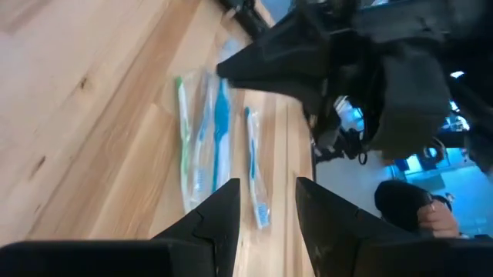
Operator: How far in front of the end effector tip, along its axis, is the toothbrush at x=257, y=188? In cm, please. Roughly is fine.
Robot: roughly 21 cm
